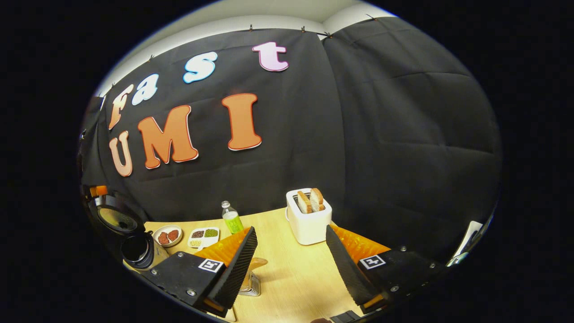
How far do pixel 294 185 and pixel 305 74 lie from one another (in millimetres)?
726

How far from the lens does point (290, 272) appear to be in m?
0.313

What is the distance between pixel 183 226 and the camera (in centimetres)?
58.7

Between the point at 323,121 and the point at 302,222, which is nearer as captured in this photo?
the point at 302,222

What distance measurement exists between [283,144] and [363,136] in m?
0.427

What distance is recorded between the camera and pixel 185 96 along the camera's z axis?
507mm

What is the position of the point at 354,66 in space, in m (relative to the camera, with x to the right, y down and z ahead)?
(0.375, -0.627, 0.557)

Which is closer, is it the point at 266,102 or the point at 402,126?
the point at 402,126

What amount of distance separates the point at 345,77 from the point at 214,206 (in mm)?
1121

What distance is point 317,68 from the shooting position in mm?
665

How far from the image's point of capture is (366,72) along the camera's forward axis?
51.1 centimetres

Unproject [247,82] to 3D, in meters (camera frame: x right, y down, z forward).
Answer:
(-0.200, -0.471, 0.595)

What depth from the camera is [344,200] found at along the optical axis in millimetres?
868

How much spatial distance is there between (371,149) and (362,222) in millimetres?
499

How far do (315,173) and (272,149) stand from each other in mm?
291

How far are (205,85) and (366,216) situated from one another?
3.936ft

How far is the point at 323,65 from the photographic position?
26.36 inches

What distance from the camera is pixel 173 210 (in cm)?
61.6

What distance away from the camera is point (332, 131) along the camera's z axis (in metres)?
0.771

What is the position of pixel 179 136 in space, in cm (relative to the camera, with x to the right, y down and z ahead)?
(-52.8, -15.8, 54.5)

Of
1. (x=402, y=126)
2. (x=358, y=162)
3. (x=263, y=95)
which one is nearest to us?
(x=402, y=126)

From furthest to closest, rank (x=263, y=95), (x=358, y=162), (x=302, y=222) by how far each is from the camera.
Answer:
(x=358, y=162), (x=263, y=95), (x=302, y=222)
